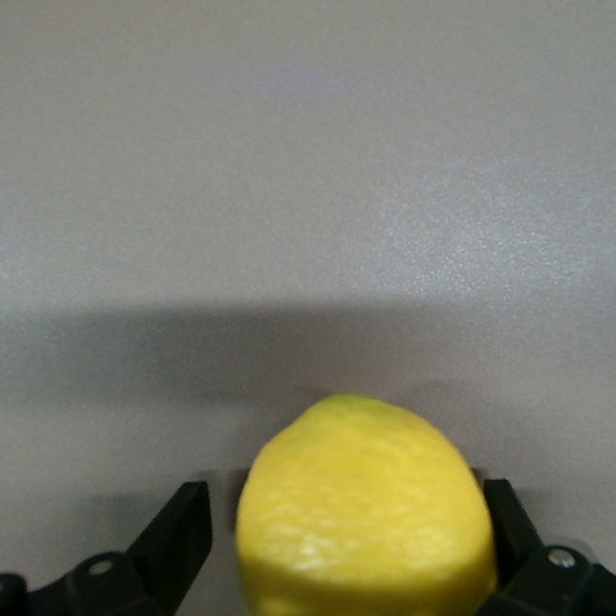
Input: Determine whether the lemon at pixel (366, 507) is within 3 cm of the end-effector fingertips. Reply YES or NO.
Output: NO
